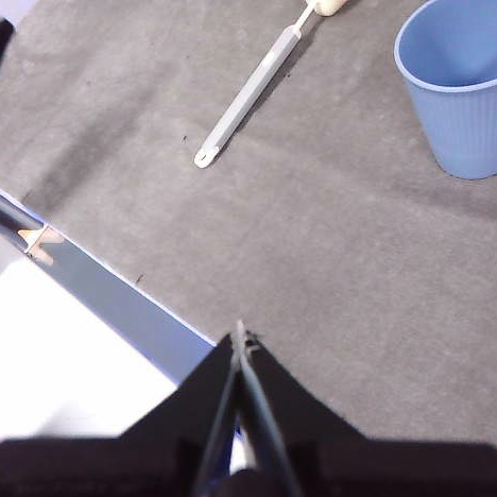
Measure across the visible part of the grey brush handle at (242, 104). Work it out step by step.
Physical size ≈ 16.7 cm
Opposite edges: (199, 165), (296, 28)
Size in the image = sqrt((296 - 199)^2 + (165 - 28)^2) = 168 px
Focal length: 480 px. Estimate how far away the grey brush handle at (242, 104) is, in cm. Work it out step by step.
Distance = focal length * physical size / size in the image = 480 * 16.7 / 168 = 47.7 cm
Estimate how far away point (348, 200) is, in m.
0.382
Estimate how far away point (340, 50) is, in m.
0.455
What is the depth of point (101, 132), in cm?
55.6
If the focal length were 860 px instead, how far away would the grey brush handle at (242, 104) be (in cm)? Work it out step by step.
Distance = focal length * physical size / size in the image = 860 * 16.7 / 168 = 85.5 cm
